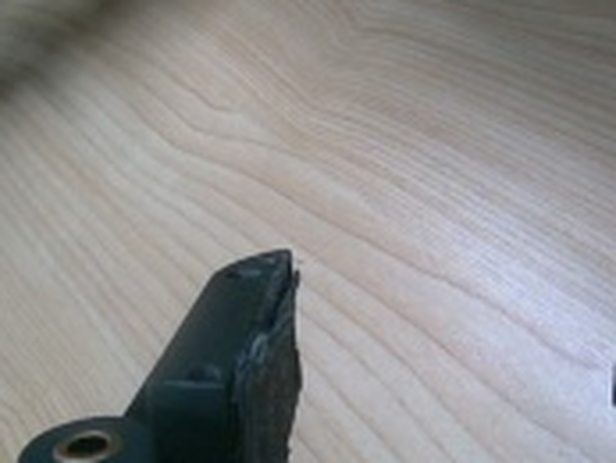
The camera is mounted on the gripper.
Prompt: What's the depth to the surface at 218,90?
Response: 27.9 centimetres

Prompt: Compared with the surface at 229,389, is the surface at 51,229 farther from the camera? Yes or no?
Response: Yes

Prompt: Along the viewing direction, how far away is the surface at 105,400?
Response: 21.9 centimetres

Prompt: Where along the depth axis is the surface at 400,137, counting from the camera?
Response: 22.0 centimetres

